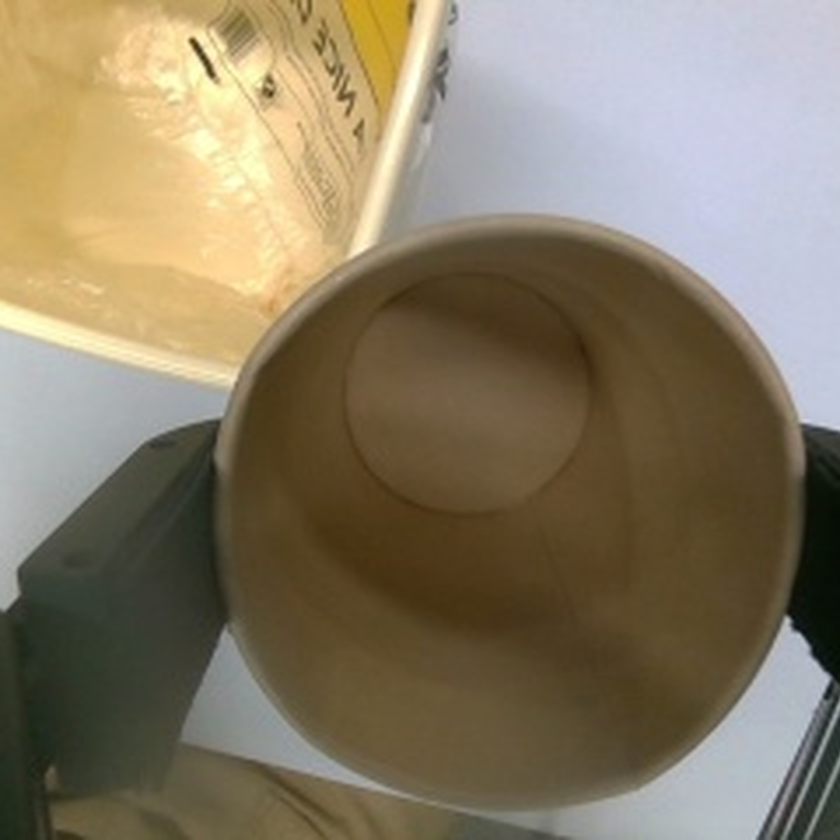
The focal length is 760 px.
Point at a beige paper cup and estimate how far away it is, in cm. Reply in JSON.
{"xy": [512, 463], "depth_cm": 16.4}
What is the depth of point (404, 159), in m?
0.229
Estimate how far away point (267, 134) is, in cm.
35.5
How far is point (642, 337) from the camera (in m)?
0.105
